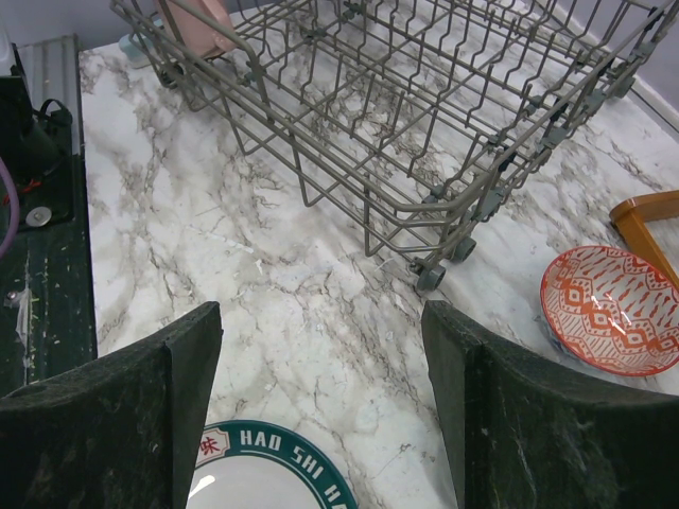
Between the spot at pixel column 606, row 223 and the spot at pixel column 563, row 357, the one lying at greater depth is the spot at pixel column 606, row 223.
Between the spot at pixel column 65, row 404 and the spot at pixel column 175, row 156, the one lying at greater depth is the spot at pixel column 175, row 156.
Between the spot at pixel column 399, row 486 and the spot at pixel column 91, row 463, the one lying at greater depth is the spot at pixel column 399, row 486.
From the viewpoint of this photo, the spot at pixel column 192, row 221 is 48.1 centimeters away.
